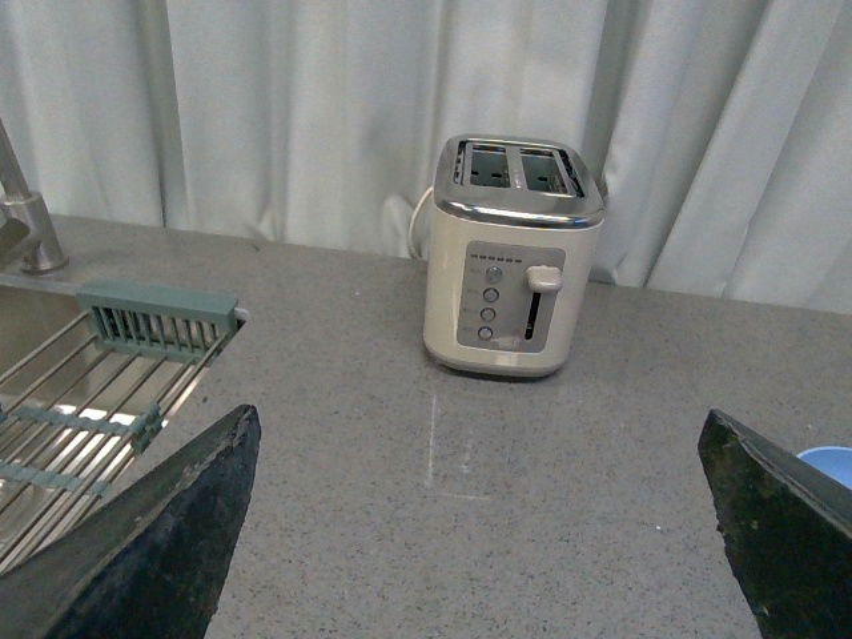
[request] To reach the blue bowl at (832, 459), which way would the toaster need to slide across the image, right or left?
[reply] right
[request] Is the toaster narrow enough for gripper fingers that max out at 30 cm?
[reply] Yes.
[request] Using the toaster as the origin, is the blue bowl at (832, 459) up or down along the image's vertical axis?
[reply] down
